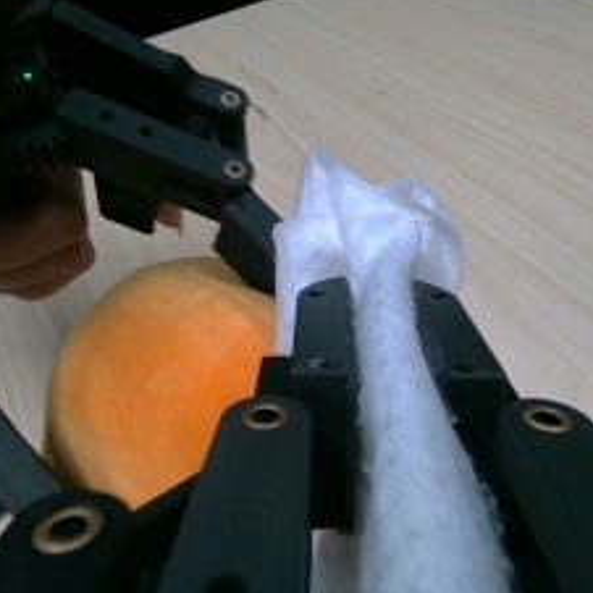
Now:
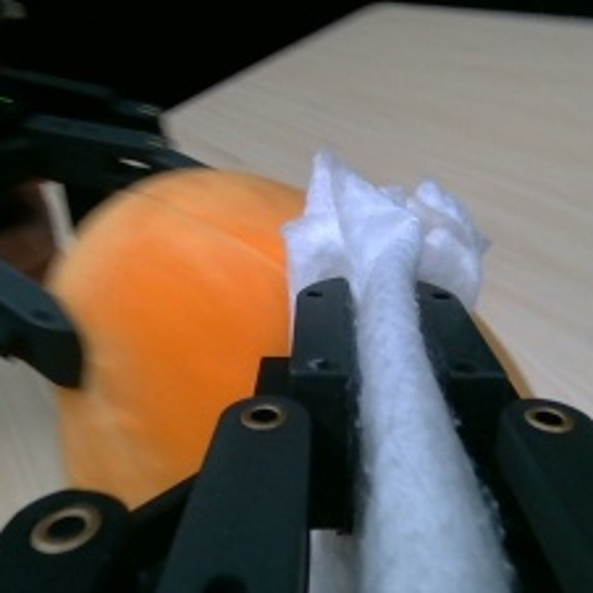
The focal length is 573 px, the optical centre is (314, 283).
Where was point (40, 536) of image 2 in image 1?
on the gripper
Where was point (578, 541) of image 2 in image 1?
on the gripper
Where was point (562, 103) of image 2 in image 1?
out of view
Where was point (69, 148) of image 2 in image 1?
moved
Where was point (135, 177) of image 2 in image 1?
moved
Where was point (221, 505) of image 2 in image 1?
on the gripper
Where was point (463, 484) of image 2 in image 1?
on the gripper
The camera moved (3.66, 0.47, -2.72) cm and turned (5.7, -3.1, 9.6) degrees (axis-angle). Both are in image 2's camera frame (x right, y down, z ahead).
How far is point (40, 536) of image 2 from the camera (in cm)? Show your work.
Same point in image 1: it moves with the camera, so can't triangulate
Estimated depth ≈ 5.4 cm
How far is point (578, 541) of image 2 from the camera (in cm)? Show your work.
Same point in image 1: it moves with the camera, so can't triangulate
Estimated depth ≈ 4.9 cm
